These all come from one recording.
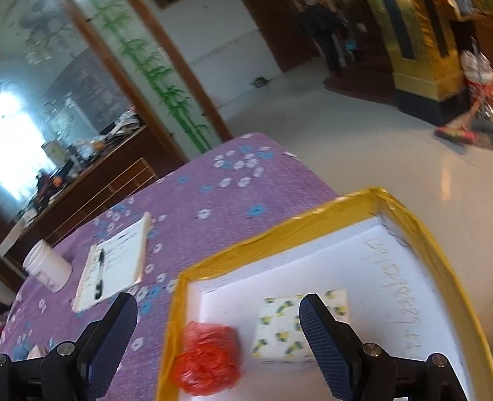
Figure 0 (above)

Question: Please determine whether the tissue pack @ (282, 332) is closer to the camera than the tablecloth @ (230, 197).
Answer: yes

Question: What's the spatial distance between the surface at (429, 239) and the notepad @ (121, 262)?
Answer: About 459 mm apart.

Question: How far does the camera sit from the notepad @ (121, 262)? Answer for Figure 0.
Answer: Looks like 420 mm.

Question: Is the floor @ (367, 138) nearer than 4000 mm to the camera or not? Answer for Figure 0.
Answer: yes

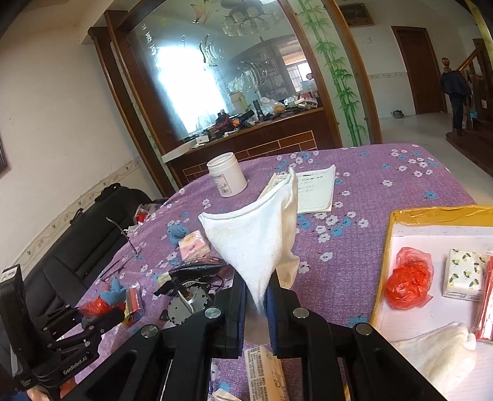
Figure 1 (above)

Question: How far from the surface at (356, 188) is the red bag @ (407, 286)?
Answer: About 273 mm apart.

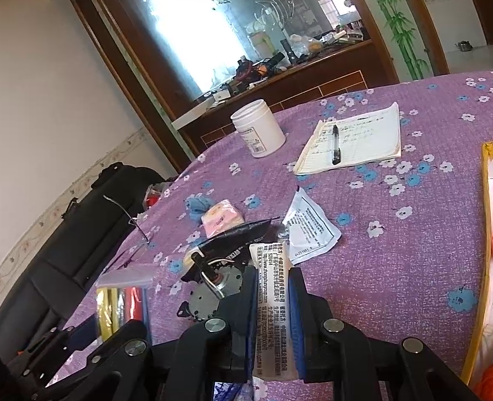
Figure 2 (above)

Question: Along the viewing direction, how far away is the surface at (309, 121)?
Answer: The camera is 577 mm from the surface at (309, 121).

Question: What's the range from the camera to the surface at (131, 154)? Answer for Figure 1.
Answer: Around 1726 mm.

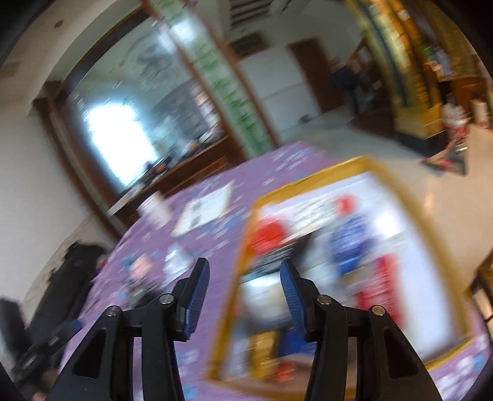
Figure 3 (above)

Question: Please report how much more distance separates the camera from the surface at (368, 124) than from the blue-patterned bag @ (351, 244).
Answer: Around 1982 mm deeper.

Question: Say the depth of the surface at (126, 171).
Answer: Approximately 1480 mm.

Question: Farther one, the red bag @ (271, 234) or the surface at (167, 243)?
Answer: It's the surface at (167, 243).

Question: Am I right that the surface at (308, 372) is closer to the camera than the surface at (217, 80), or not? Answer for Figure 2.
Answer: yes

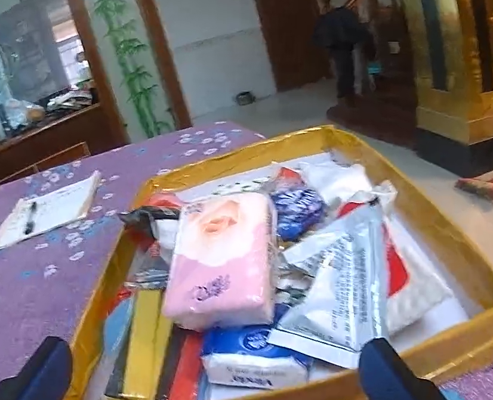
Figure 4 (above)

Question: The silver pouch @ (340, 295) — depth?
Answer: The depth is 174 mm.

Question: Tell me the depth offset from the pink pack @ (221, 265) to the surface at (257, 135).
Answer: Around 448 mm, I think.

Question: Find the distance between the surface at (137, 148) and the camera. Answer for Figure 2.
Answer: Depth: 1807 mm.

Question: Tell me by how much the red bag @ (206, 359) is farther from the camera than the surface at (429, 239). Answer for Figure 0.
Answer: About 25 mm further away.

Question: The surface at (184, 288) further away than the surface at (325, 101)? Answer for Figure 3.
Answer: no

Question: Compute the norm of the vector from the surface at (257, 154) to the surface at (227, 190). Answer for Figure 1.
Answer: Close to 720 mm.

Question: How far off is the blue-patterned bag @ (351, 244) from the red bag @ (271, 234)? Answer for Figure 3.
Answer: Roughly 132 mm in a straight line.

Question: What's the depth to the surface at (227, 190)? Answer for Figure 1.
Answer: Looks like 578 mm.

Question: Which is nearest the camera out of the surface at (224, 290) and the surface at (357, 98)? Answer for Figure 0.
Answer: The surface at (224, 290) is nearer.

